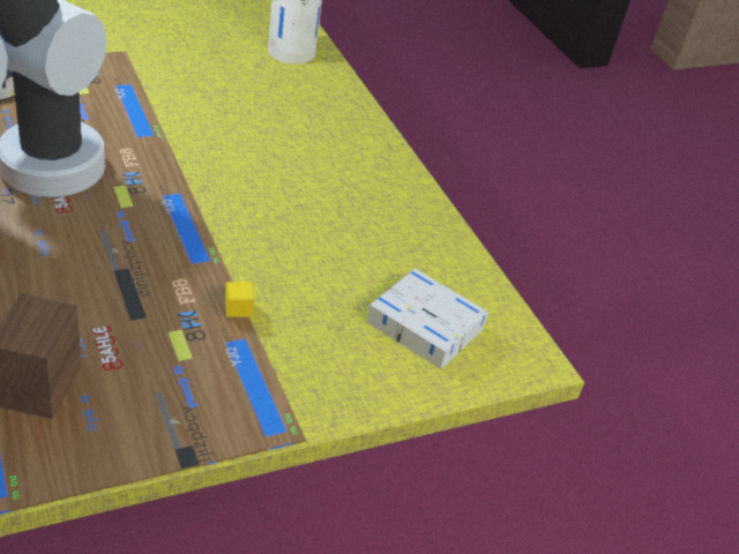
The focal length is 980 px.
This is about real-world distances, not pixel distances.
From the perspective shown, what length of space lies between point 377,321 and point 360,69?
1.999 meters

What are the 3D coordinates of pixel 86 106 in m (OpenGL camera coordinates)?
(-0.348, 0.209, -1.196)

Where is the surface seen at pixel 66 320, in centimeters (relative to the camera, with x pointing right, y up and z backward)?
(-25.5, -3.7, -81.9)

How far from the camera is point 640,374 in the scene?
2.072 metres

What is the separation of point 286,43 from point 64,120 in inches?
15.84

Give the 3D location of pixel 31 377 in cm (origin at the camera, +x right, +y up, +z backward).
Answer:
(-27.9, -8.4, -80.3)

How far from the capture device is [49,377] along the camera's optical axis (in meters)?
0.801

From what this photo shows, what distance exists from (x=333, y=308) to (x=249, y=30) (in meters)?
0.580

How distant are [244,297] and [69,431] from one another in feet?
0.690

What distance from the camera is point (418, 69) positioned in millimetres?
2913

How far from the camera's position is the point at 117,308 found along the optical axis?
0.944 m

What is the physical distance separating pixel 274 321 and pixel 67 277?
211 millimetres

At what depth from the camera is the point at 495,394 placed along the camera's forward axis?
3.076ft

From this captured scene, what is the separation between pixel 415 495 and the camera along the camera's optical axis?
5.748 feet

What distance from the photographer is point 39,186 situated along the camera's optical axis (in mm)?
1040

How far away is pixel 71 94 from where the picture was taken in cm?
99.2

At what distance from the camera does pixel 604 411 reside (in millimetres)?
1977

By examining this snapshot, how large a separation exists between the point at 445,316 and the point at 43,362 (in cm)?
38.6
